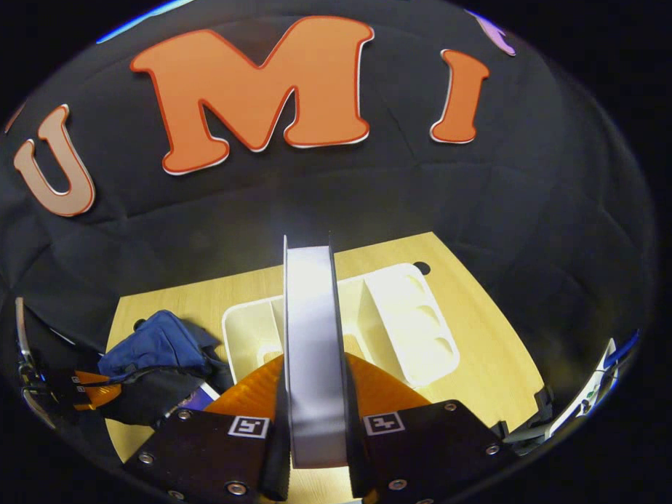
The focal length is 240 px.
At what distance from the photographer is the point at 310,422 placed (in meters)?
0.081

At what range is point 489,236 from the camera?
630 millimetres

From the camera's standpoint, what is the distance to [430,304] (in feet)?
0.963

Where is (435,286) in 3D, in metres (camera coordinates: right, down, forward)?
(0.240, 0.092, 0.520)

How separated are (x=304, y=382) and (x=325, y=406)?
18mm

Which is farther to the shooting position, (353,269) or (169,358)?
(353,269)

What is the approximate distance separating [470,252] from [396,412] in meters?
0.744

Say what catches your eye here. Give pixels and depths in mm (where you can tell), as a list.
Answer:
- bag (160, 345): 291 mm
- bookshelf (404, 326)

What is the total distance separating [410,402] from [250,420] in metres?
0.067

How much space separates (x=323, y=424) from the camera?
3.18 inches

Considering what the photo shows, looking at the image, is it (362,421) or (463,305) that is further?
(463,305)

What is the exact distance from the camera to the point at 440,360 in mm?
255

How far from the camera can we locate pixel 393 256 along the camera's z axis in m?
0.573

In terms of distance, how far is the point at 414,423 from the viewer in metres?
0.058

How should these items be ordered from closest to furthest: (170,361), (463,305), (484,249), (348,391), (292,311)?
(348,391)
(292,311)
(170,361)
(463,305)
(484,249)

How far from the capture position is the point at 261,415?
2.74 inches

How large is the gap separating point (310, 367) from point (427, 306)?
0.777ft

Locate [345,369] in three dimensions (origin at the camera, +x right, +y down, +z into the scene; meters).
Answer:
(0.006, 0.066, 0.103)
